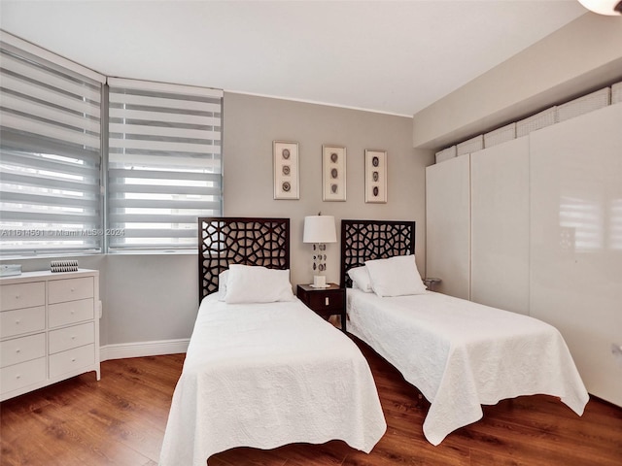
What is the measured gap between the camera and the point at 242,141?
3162mm

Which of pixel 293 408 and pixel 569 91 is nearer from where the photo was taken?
pixel 293 408

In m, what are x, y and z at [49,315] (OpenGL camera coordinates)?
(-1.92, -0.60, -2.20)

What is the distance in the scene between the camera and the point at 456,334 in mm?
1863

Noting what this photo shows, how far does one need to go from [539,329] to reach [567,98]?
183cm

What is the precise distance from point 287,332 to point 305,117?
95.0 inches

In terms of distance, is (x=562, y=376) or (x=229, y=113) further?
(x=229, y=113)

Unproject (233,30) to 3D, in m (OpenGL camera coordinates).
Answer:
(-0.56, 1.46, -2.16)

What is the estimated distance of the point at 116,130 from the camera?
286 cm

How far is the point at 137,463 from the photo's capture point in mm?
1566

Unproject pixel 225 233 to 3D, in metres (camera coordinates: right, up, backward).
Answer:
(-0.87, 0.00, -3.08)

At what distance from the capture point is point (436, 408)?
1.74 m

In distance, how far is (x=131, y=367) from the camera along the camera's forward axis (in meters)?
2.68

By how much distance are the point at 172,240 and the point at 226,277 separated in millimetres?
707

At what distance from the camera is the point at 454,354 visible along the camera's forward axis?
5.81ft

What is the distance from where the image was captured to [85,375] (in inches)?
101

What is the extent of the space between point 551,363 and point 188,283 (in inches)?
119

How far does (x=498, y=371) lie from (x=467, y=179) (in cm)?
199

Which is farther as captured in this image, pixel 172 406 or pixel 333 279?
pixel 333 279

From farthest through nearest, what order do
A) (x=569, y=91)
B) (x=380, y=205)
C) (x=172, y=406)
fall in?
(x=380, y=205) → (x=569, y=91) → (x=172, y=406)

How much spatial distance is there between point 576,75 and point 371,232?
216 centimetres

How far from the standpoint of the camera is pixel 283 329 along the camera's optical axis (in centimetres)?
192

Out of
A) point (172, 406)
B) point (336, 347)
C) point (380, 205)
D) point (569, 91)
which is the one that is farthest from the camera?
point (380, 205)
